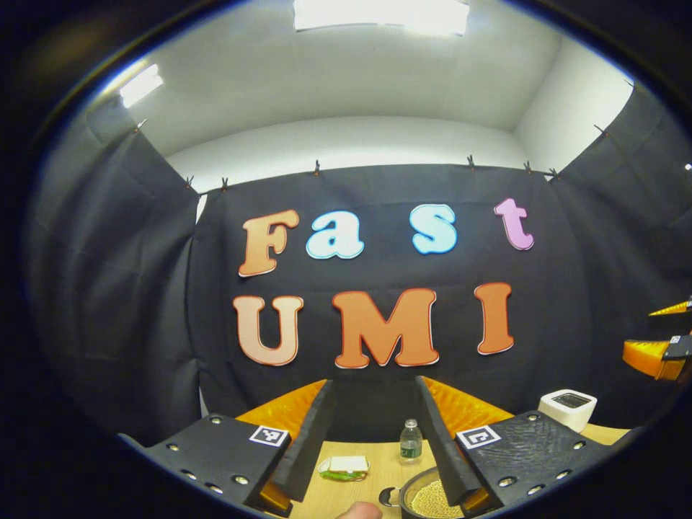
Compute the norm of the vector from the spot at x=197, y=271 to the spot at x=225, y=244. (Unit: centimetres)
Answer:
Approx. 20.0 cm.
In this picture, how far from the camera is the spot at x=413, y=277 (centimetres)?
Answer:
Approx. 76.8 cm.
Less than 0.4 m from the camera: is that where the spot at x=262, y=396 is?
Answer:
No.
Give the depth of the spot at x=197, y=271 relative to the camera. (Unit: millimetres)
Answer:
Approx. 903 mm.
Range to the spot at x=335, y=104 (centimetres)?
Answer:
Approx. 200.4 cm.
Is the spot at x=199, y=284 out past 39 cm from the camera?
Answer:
Yes.
